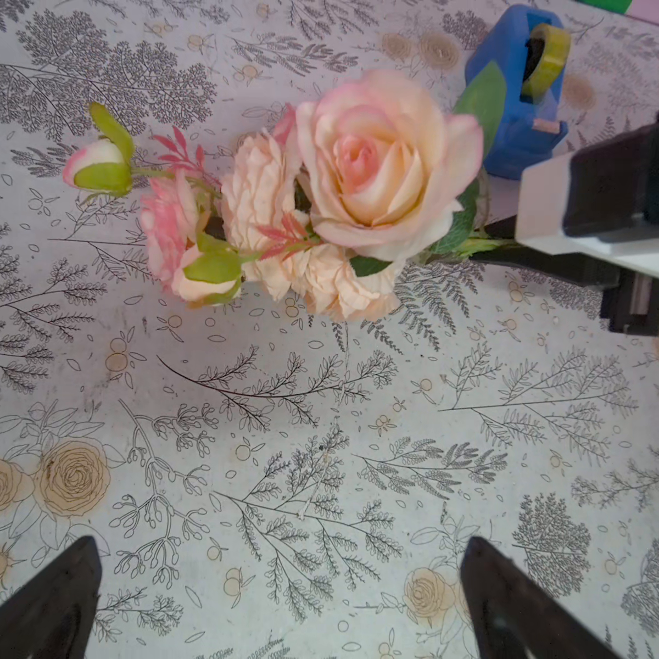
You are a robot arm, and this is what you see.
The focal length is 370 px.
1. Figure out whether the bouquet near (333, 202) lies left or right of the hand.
right
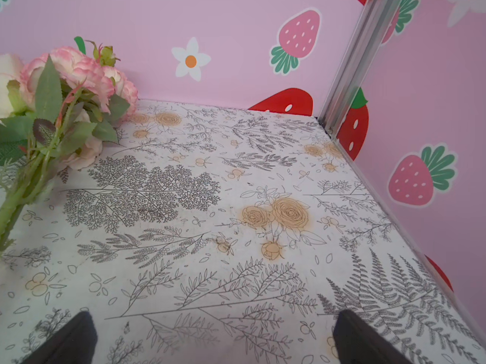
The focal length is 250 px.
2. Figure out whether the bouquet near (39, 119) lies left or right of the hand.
left
